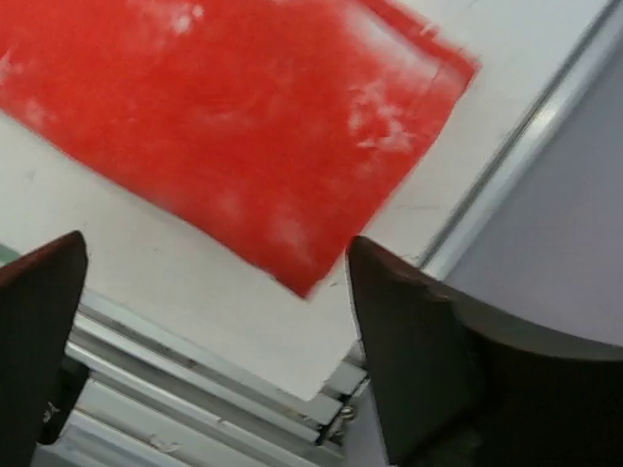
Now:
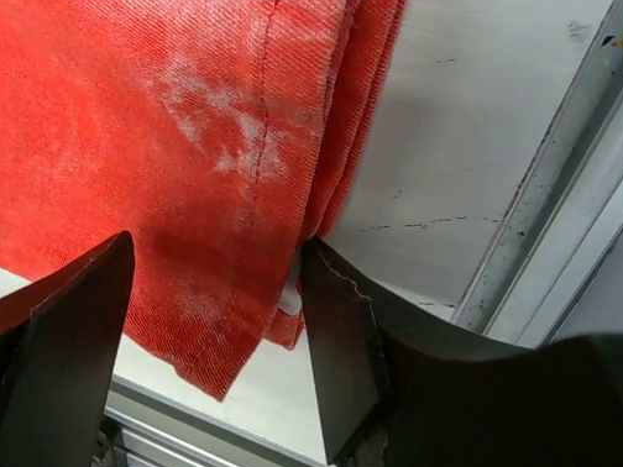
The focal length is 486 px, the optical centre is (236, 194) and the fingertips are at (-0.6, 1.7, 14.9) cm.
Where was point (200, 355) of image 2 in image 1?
[289, 266]
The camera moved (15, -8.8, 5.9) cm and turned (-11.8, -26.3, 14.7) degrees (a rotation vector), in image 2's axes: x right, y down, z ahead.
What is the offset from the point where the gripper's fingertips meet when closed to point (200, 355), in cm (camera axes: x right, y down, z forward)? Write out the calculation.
Match in image 1: (289, 266)
Lens distortion: small
Corrected for the turn = (289, 266) rotated by (11.8, 26.3, -14.7) degrees = (550, 117)
Shift in x = 550 - 200 = 350 px
Pixels from centre = 550 - 236 = 314 px
Depth = (focal length * move right - pixels from centre * move ahead) / shift = (486 * 15 - 314 * 5.9) / 350 = (7290 - 1852.6) / 350 = 5437.4 / 350 = 15.5 cm
Right of the camera = (x - centre x) * depth / focal length = (200 - 236) * 15.5 / 486 = -1.1 cm
Down from the camera = (y - centre y) * depth / focal length = (355 - 194) * 15.5 / 486 = 5.1 cm
From the fingertips = (right, down, depth) - fingertips = (-1.1, 5.1, 15.5) - (-0.6, 1.7, 14.9) = (-0.5, 3.4, 0.6) cm
Between the fingers? no
